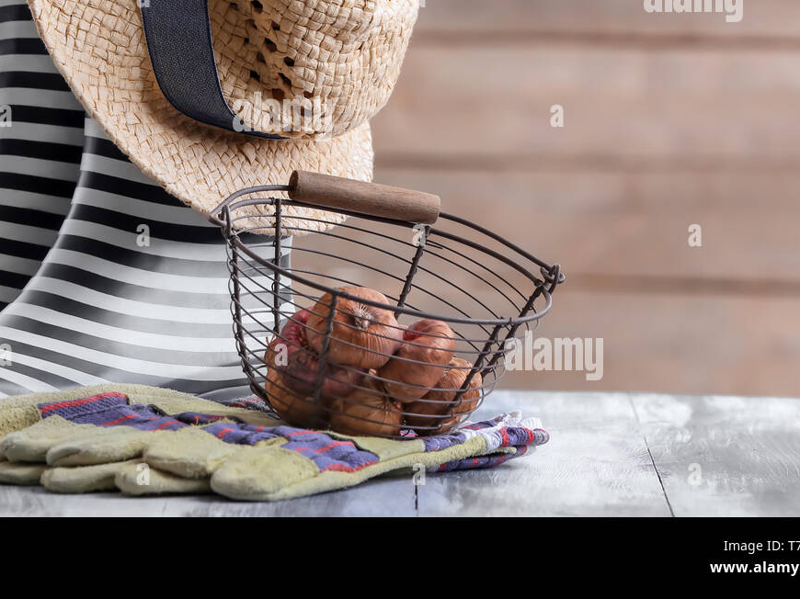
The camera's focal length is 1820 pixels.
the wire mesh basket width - 15.1 centimetres
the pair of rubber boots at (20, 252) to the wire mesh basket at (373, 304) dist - 28.5 centimetres
